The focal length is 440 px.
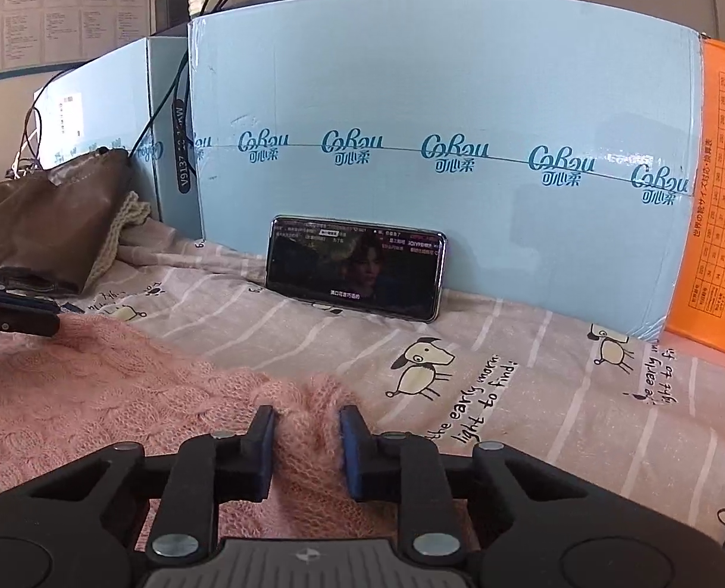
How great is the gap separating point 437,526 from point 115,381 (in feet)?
0.673

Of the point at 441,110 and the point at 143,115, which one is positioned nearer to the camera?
the point at 441,110

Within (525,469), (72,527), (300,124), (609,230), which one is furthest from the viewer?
(300,124)

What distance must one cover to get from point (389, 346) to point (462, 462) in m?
0.208

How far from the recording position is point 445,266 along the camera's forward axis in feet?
1.196

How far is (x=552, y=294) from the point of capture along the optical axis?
35.6 centimetres

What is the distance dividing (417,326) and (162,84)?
390 mm

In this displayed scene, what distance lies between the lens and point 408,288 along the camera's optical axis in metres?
0.367

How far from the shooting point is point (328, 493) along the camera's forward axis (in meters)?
0.103

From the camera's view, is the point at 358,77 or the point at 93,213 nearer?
the point at 358,77

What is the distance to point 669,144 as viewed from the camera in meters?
0.275

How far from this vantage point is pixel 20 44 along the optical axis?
1415 millimetres

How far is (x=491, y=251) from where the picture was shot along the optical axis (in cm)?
35.9

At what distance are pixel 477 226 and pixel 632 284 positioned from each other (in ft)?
0.476

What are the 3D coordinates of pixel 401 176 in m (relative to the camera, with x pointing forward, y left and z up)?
(0.360, -0.034, 0.097)

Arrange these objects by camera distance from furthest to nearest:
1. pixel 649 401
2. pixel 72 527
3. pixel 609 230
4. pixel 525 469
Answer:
pixel 609 230, pixel 649 401, pixel 525 469, pixel 72 527

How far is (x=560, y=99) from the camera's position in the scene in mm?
295

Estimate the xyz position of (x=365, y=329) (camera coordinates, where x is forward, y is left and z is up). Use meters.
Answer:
(0.315, -0.002, -0.025)

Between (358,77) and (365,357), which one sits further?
(358,77)

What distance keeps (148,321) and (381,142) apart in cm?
24.5

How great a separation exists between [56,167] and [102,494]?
2.006ft

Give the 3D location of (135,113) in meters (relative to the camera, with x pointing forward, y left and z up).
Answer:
(0.454, 0.267, 0.223)

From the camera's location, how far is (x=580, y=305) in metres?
0.351
